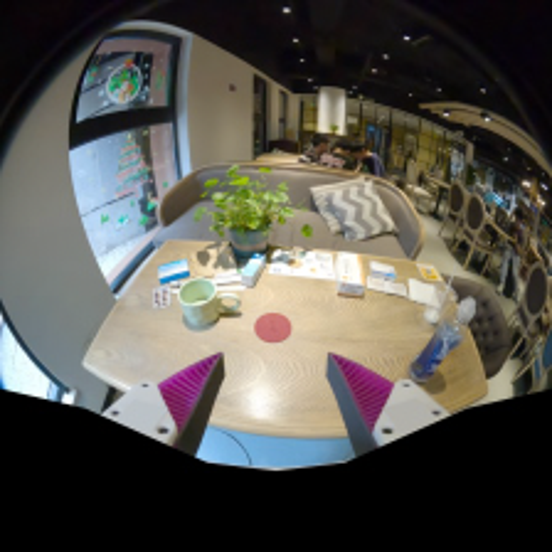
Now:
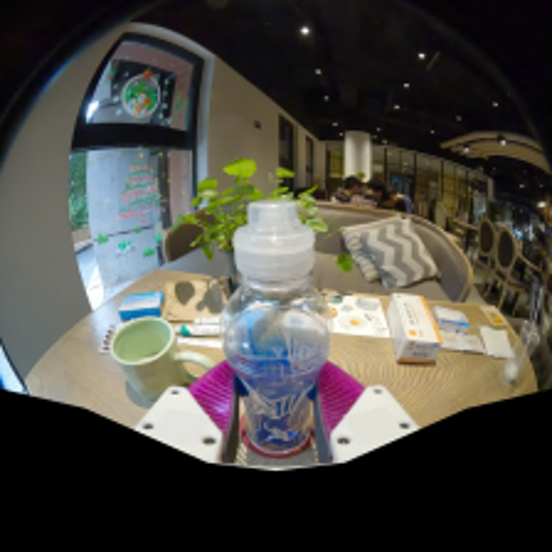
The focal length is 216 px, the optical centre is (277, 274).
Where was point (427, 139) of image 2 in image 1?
[405, 99]
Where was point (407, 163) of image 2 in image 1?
[383, 117]
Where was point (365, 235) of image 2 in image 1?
[331, 195]
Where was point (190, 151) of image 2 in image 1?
[171, 123]
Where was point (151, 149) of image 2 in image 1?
[137, 129]
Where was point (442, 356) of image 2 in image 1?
[369, 294]
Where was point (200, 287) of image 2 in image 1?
[213, 252]
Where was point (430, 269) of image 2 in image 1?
[387, 226]
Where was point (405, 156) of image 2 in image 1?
[381, 111]
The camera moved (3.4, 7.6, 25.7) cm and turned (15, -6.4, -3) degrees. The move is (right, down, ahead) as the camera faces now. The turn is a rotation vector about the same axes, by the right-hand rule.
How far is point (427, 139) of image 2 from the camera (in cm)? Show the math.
Same point in image 1: (405, 99)
Lens distortion: too large to triangulate
Estimated depth ≈ 382.5 cm
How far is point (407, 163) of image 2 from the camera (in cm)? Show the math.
Same point in image 1: (383, 117)
Lens distortion: too large to triangulate
Estimated depth ≈ 458.2 cm
